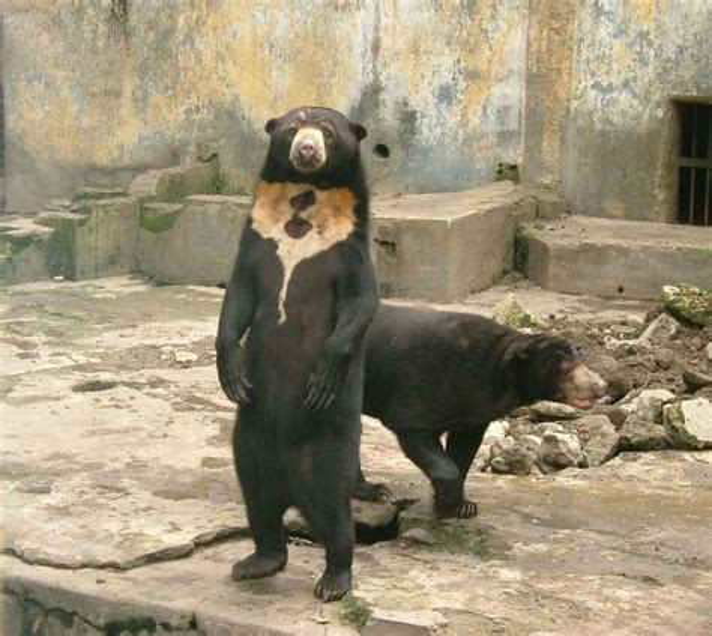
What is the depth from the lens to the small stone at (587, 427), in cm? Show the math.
Edge pixels: (568, 431), (608, 416)
Physical span parallel to the image plane ~ 18.8 cm
Apparent span = sqrt((608 - 568)**2 + (431 - 416)**2) = 43 px
Focal length ~ 1540 px
Distance from the camera = focal length * physical span / apparent span = 1540 * 18.8 / 43 = 673.3 cm
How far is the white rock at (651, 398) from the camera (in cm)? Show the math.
Edge pixels: (620, 408), (673, 393)
Physical span parallel to the image plane ~ 25.1 cm
Apparent span = sqrt((673 - 620)**2 + (408 - 393)**2) = 55 px
Distance from the camera = focal length * physical span / apparent span = 1540 * 25.1 / 55 = 702.8 cm
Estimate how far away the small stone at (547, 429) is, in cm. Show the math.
Edge pixels: (531, 433), (565, 429)
Physical span parallel to the image plane ~ 15.2 cm
Apparent span = sqrt((565 - 531)**2 + (433 - 429)**2) = 34 px
Distance from the camera = focal length * physical span / apparent span = 1540 * 15.2 / 34 = 688.5 cm
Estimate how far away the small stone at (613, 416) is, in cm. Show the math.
Edge pixels: (594, 408), (622, 426)
Physical span parallel to the image plane ~ 14.8 cm
Apparent span = sqrt((622 - 594)**2 + (426 - 408)**2) = 33 px
Distance from the camera = focal length * physical span / apparent span = 1540 * 14.8 / 33 = 690.7 cm
